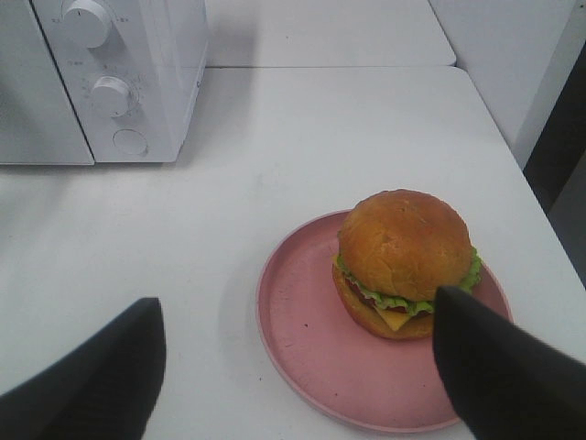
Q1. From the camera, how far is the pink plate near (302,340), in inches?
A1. I'd say 15.1 inches.

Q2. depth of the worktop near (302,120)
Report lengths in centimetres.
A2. The worktop near (302,120) sits about 60.3 centimetres away.

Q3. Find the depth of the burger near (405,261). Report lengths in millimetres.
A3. Roughly 333 millimetres.

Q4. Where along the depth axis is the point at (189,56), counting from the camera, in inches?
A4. 22.4 inches.

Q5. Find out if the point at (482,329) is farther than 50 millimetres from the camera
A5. yes

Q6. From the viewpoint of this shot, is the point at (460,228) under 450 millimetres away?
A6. yes

